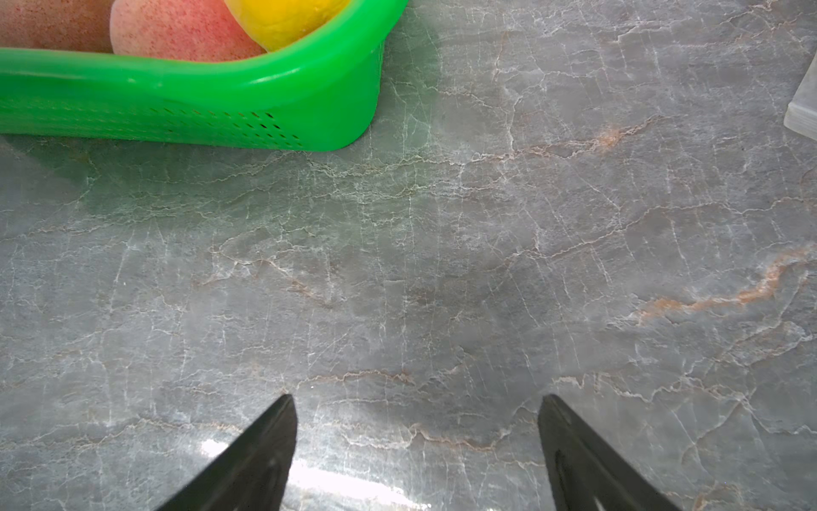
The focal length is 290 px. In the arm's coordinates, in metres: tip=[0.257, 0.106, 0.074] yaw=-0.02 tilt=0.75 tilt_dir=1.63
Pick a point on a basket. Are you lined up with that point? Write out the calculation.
Basket: pixel (293, 98)
Going straight down, the gripper lands at: (423, 384)
Gap right in the image ≈ -0.042 m
Gap up in the image ≈ 0.098 m
Image right, in the arm's axes = (cos(yaw), sin(yaw)) = (cos(-0.02), sin(-0.02)) = (1.000, -0.020)
Image up, in the arm's axes = (-sin(yaw), cos(yaw)) = (0.020, 1.000)
Move = gap right · image right + gap up · image up = -0.042 · (1.000, -0.020) + 0.098 · (0.020, 1.000) = (-0.040, 0.099) m
New position = tip + move = (0.257, 0.106) + (-0.040, 0.099) = (0.217, 0.205) m
Length of the move = √((-0.040)² + 0.099²) = 0.107 m
Lined up (within 0.02 m)? 0.107 ≥ 0.02, so no
